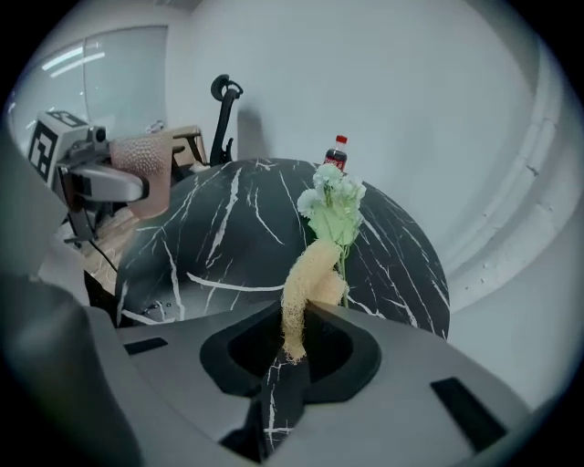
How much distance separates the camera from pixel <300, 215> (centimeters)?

~30.4 centimeters

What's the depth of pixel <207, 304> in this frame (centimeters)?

~15.2 centimeters

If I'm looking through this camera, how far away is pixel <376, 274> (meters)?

~0.224 meters

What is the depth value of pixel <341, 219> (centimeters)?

~19.4 centimeters

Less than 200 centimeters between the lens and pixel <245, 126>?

yep

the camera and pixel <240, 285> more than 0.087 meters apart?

yep

